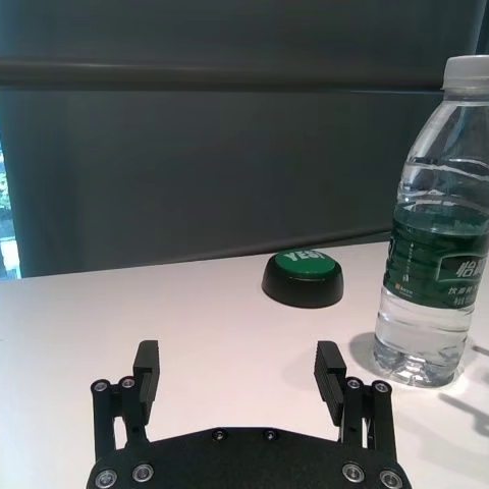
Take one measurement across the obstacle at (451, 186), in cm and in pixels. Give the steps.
True span ≈ 21.6 cm
Opposite edges: (408, 384), (481, 56)
Span in the image = √((481 − 408)² + (384 − 56)²) = 336 px
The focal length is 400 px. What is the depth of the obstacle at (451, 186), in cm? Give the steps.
Distance from the camera = focal length × true span ÷ span in the image = 400 × 21.6 ÷ 336 = 25.7 cm
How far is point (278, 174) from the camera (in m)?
1.048
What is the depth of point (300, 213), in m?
1.121
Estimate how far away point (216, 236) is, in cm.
104.1
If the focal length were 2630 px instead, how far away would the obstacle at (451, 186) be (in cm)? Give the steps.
Distance from the camera = focal length × true span ÷ span in the image = 2630 × 21.6 ÷ 336 = 169.1 cm
